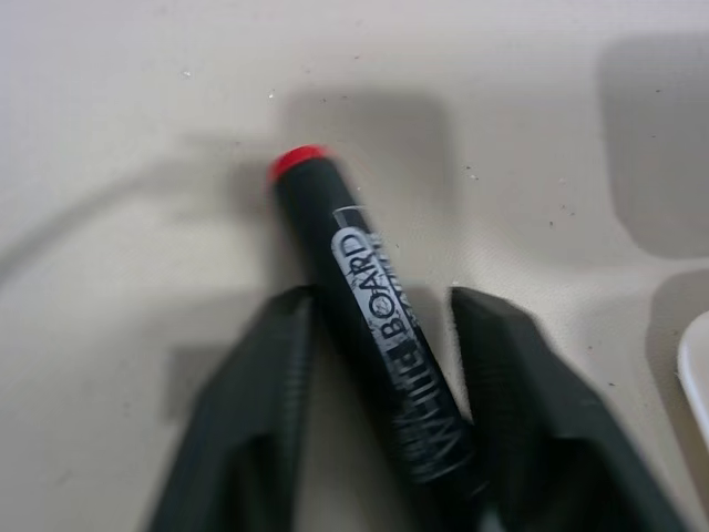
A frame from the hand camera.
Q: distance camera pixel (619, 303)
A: 110 mm
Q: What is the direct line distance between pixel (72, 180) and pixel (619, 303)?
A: 137 mm
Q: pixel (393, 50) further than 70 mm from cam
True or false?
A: true
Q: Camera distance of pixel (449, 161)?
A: 116 mm
